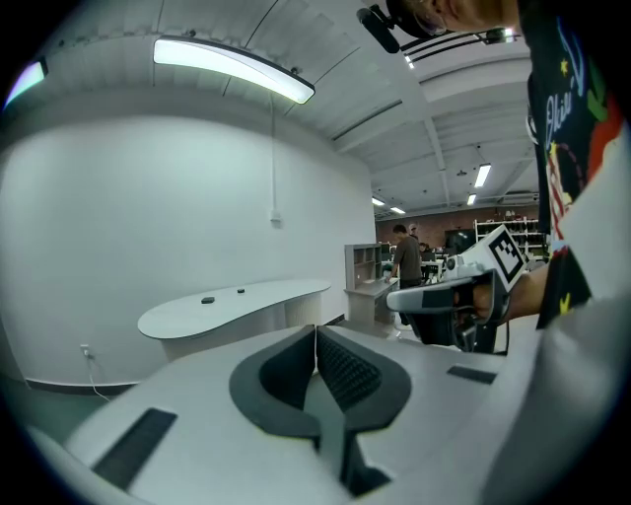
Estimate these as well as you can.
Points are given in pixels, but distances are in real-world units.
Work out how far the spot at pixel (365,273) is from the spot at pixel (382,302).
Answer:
Approx. 51 centimetres.
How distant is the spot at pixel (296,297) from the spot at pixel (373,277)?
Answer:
Approx. 190 centimetres.
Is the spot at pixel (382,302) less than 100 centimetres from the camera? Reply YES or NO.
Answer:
NO.
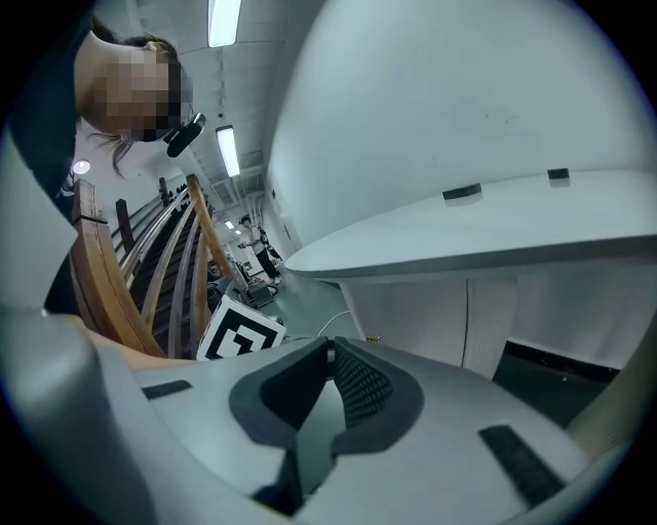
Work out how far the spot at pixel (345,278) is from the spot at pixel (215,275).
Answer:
Approx. 275 centimetres.
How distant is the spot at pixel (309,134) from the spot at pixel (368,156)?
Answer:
Approx. 74 centimetres.
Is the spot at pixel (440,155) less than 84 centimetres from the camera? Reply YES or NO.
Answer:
YES.
